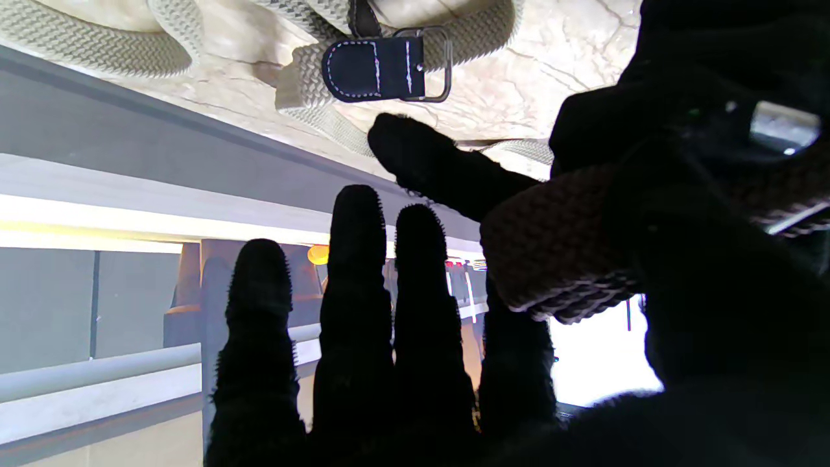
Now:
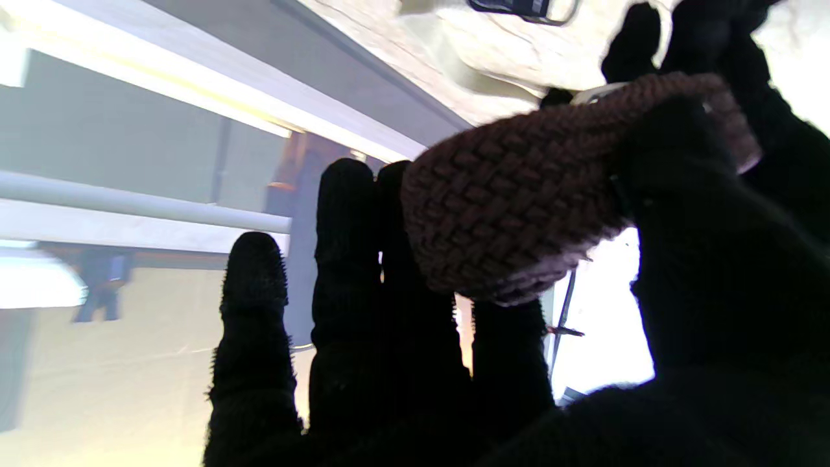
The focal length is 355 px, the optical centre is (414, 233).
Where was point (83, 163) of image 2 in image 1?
out of view
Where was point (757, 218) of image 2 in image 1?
on the gripper
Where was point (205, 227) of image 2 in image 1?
[84, 390]
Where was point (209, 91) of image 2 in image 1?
[69, 227]
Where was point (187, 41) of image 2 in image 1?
[30, 177]
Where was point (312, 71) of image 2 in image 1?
[203, 173]
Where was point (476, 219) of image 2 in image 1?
moved
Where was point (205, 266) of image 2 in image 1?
[97, 436]
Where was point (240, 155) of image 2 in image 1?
[123, 290]
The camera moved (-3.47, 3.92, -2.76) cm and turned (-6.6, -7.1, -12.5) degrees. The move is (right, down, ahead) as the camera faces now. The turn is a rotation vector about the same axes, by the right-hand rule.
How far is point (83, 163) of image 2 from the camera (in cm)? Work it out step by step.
Same point in image 1: out of view, so can't triangulate
Depth by eye ~ 26.4 cm
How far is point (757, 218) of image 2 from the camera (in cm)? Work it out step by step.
Same point in image 1: it moves with the camera, so can't triangulate
Depth by eye ~ 5.2 cm
